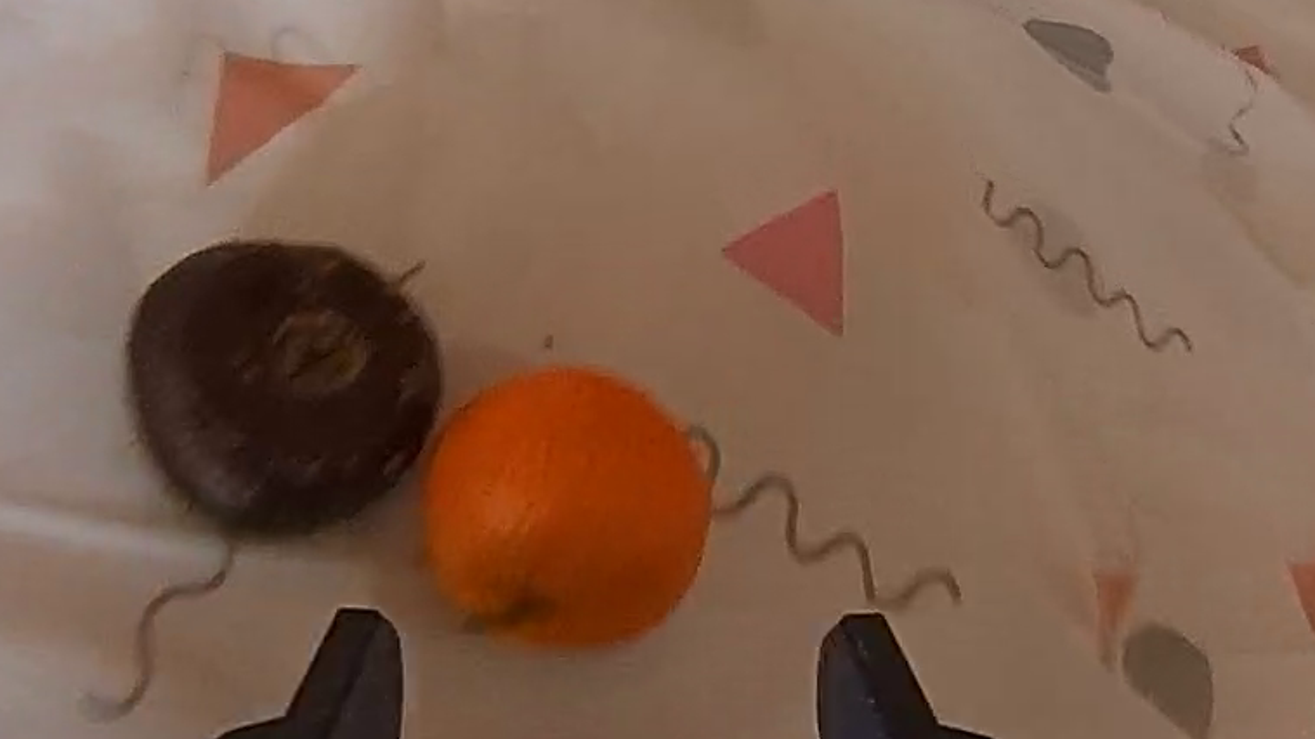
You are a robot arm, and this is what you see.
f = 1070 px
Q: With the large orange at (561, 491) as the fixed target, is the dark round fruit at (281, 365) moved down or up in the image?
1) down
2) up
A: 1)
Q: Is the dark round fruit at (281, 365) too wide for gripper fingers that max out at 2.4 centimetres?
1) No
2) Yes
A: 2)
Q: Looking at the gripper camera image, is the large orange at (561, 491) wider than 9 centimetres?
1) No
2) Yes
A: 1)
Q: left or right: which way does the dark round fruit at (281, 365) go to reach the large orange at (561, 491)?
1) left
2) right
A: 2)
